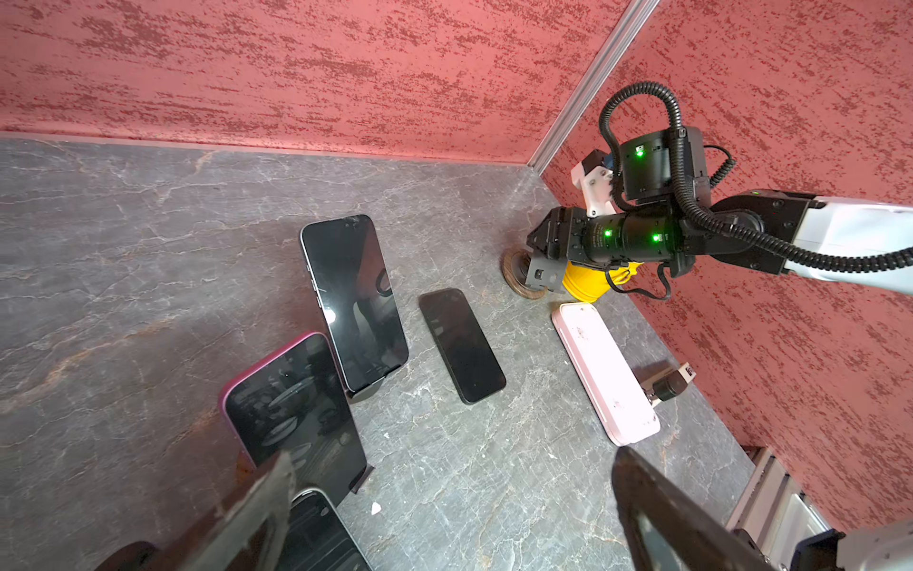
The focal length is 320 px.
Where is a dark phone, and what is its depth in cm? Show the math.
Location: (464, 348)
Edge pixels: (437, 291), (486, 396)
Apparent size = sqrt((486 - 437)^2 + (396 - 291)^2) = 116 px
True size: about 14.6 cm
Distance = focal length * true size / apparent size = 320 * 14.6 / 116 = 40.3 cm
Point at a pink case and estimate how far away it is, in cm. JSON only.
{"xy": [619, 401], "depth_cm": 45.4}
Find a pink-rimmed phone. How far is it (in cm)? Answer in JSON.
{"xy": [283, 403], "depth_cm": 21.0}
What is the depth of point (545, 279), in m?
0.505
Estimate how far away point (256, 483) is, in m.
0.079
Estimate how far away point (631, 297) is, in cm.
72.7
